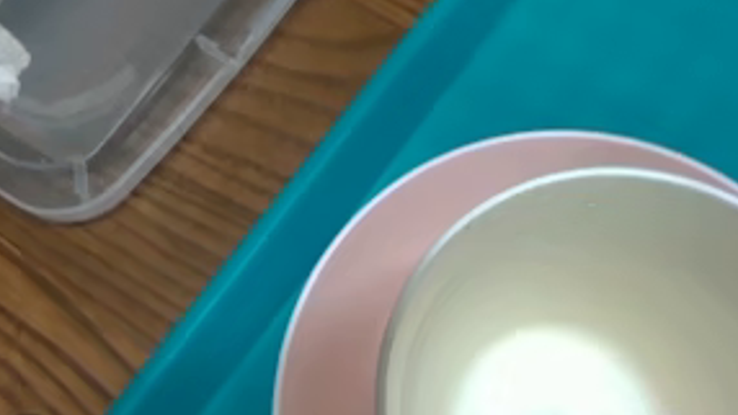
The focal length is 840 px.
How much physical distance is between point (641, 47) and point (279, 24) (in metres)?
0.108

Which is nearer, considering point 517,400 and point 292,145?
point 517,400

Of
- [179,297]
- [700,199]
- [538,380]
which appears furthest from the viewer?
[179,297]

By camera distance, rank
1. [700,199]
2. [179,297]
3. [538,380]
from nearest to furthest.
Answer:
[700,199] → [538,380] → [179,297]

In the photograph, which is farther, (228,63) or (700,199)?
(228,63)

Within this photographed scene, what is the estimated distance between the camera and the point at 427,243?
7.30 inches

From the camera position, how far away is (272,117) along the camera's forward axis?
0.808 feet

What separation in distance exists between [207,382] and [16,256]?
0.070 meters

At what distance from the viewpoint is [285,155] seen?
242mm

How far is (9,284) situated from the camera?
235 millimetres

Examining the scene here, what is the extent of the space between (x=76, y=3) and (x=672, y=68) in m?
0.176

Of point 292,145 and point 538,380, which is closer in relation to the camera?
point 538,380

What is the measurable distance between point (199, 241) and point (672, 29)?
0.150m

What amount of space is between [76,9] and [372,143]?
9.9cm

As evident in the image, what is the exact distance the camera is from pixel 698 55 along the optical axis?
9.52 inches

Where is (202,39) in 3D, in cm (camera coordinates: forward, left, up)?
(24.8, 5.0, 5.1)

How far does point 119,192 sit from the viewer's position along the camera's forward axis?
0.235m

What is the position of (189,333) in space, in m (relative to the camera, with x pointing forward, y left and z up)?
(0.211, 0.045, -0.031)

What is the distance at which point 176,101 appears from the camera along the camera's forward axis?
0.798 ft

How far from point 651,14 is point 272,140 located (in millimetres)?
118

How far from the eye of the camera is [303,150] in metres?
0.242

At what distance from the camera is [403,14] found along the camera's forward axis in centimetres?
25.5

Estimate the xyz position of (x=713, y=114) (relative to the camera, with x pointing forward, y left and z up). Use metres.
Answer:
(0.236, -0.096, 0.026)
